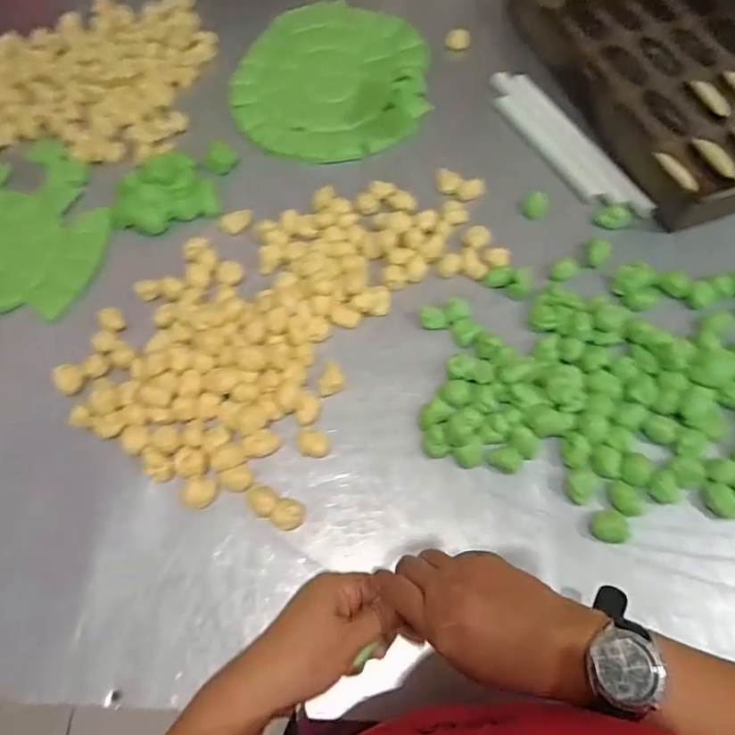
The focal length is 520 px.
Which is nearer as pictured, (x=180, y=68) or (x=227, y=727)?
(x=227, y=727)

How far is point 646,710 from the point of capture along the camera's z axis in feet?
0.915

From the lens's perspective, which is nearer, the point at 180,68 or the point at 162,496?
the point at 162,496

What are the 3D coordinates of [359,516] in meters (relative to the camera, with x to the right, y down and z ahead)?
(-0.008, 0.150, 0.523)

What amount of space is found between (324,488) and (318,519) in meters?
0.032

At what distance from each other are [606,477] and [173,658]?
0.444 metres

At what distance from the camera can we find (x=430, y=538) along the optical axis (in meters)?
0.508

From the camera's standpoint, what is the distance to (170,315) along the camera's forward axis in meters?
0.604

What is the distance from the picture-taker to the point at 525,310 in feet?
2.002

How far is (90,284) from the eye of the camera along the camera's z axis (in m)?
0.665

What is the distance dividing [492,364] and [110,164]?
0.597m

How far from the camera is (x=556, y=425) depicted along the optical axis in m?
0.533

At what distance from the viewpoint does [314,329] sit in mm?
597

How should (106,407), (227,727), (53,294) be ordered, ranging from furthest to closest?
(53,294) → (106,407) → (227,727)

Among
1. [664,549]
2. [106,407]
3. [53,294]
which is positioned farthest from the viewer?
[53,294]

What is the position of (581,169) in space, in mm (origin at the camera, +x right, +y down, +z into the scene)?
(286, -265, 690)

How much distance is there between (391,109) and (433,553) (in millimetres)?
653

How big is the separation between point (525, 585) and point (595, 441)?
248 millimetres

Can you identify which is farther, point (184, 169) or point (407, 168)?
point (407, 168)

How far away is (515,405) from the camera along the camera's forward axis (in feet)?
1.765

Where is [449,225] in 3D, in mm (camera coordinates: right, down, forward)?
(104, -180, 657)

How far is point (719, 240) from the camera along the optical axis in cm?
66.6

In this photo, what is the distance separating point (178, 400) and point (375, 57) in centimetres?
60.0
